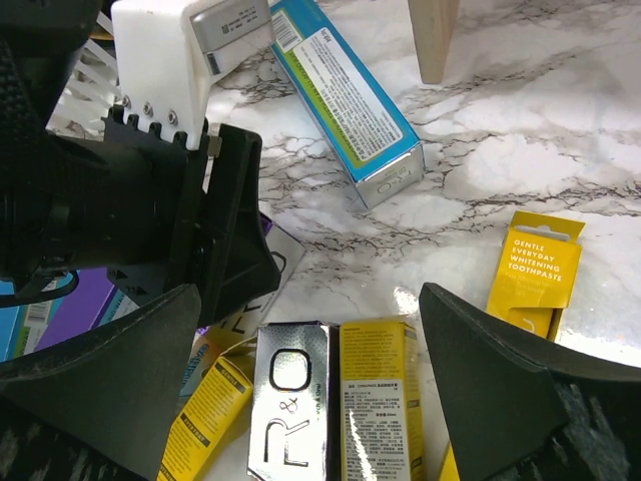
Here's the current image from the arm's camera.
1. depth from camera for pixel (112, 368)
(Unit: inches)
3.5
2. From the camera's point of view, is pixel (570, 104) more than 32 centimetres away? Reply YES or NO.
NO
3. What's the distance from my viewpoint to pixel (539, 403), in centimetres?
6.7
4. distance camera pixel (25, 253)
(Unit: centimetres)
13.5
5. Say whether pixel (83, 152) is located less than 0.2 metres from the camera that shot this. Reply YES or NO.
YES
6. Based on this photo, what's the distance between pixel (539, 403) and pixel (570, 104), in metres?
0.253
